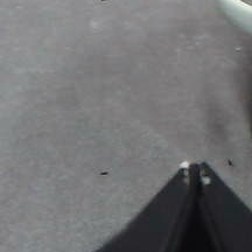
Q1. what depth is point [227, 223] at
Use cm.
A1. about 9.8 cm

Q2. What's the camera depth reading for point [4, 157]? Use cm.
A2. about 33.1 cm

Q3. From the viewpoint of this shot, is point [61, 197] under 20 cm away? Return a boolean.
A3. false

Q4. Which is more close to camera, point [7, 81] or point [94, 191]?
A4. point [94, 191]

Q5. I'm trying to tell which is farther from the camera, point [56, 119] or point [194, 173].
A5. point [56, 119]

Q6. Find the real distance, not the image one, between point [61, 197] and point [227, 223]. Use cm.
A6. about 20.8 cm

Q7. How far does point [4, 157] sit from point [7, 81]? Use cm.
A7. about 8.5 cm

